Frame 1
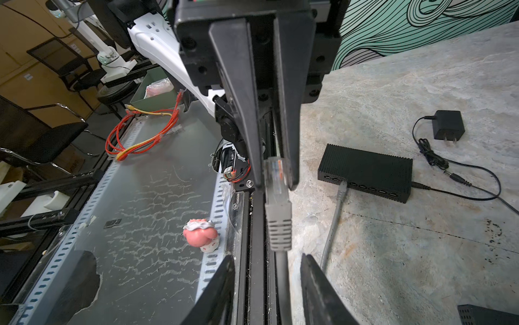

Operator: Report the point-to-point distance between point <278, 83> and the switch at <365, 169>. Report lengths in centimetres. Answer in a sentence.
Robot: The Euclidean distance from point <278, 83> to the switch at <365, 169> measures 27.8 cm.
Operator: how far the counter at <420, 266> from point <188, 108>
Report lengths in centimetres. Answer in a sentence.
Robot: Point <188, 108> lies at a distance from the counter at <420, 266> of about 68.8 cm.
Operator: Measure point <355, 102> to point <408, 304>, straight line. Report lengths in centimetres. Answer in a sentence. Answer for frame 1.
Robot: Point <355, 102> and point <408, 304> are 37.9 cm apart.
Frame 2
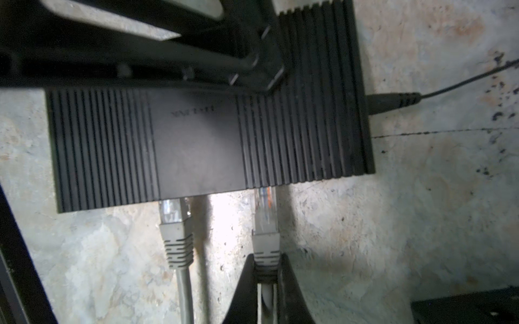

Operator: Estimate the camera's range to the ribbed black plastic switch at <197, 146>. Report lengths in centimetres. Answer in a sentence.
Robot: The scene depth at the ribbed black plastic switch at <197, 146> is 7.9 cm.
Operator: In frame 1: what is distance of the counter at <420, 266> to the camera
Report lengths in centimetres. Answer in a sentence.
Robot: The counter at <420, 266> is at a depth of 23.8 cm.
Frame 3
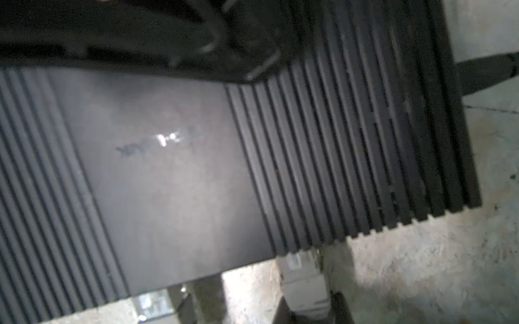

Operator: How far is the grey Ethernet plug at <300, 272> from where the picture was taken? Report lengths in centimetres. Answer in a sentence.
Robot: The range from the camera to the grey Ethernet plug at <300, 272> is 8.4 cm.
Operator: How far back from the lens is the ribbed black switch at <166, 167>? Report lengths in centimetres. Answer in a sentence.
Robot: In camera coordinates, the ribbed black switch at <166, 167> has a depth of 7.4 cm.
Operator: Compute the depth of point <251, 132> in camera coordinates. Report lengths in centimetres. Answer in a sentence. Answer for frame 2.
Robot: Point <251, 132> is at a depth of 7.7 cm.
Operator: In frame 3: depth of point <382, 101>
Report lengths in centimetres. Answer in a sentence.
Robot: The camera sees point <382, 101> at a depth of 5.9 cm.
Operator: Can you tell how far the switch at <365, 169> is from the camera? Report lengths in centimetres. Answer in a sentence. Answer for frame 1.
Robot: Relative to the camera, the switch at <365, 169> sits at a depth of 31.1 cm.
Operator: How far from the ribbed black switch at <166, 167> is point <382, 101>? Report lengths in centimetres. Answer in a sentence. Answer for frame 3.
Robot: The segment joining point <382, 101> and the ribbed black switch at <166, 167> has a length of 5.3 cm.
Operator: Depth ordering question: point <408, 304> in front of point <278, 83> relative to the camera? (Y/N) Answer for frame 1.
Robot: N
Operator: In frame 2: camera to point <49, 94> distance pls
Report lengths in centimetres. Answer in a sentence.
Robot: From where the picture was taken, point <49, 94> is about 8.4 cm away.
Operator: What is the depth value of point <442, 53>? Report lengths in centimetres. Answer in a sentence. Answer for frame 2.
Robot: Along the camera's viewing axis, point <442, 53> is 9.2 cm out.
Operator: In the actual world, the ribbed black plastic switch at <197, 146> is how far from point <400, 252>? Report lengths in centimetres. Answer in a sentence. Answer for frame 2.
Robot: From the ribbed black plastic switch at <197, 146> to point <400, 252> it is 11.1 cm.
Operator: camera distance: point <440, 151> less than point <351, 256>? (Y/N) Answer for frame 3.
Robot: Y
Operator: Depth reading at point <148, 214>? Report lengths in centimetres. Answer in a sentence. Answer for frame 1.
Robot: Relative to the camera, point <148, 214> sits at a depth of 40.3 cm.
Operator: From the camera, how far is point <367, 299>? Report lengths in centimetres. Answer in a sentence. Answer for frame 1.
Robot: Measured from the camera, point <367, 299> is 23.3 cm away.
